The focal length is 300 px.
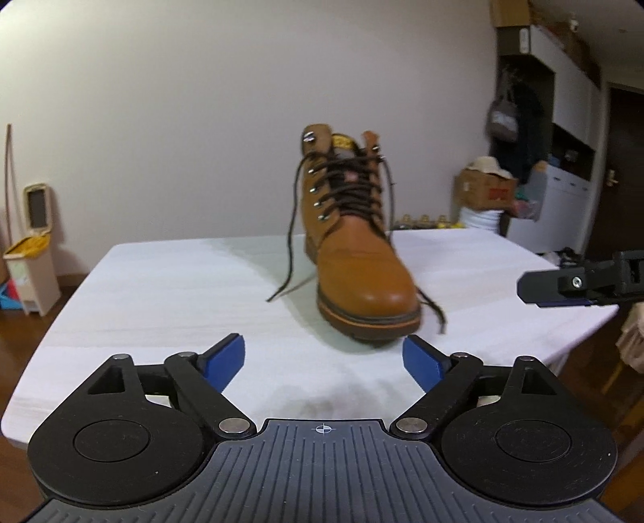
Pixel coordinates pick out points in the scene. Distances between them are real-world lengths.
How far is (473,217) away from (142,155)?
2.471m

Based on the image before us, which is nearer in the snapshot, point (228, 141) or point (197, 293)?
point (197, 293)

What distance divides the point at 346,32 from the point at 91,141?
182.8cm

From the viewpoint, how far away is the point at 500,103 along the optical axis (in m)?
2.132

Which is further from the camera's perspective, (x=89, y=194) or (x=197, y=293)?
(x=89, y=194)

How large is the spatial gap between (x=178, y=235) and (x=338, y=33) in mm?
1751

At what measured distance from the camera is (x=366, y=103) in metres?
1.852

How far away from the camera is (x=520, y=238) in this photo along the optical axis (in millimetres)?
2438

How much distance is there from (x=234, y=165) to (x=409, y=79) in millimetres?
1432

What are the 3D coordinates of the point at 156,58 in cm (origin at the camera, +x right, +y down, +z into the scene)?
(-101.8, -126.6, 126.7)

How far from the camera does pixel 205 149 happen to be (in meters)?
1.647

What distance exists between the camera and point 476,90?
6.758ft

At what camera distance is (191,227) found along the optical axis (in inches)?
72.06

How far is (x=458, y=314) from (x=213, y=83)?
1823mm

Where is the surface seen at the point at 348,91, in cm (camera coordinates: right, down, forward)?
(16.5, -118.0, 177.4)

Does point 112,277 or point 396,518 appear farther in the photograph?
point 112,277

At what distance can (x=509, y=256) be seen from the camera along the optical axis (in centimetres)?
57.5

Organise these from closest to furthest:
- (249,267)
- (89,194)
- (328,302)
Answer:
(328,302) < (249,267) < (89,194)

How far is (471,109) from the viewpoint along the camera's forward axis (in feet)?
6.962

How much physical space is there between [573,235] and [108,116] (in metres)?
4.881

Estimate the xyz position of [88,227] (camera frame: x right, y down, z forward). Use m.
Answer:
(-1.606, -0.262, 1.554)

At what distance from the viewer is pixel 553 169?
7.415ft

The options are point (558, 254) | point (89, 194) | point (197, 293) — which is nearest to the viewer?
point (197, 293)
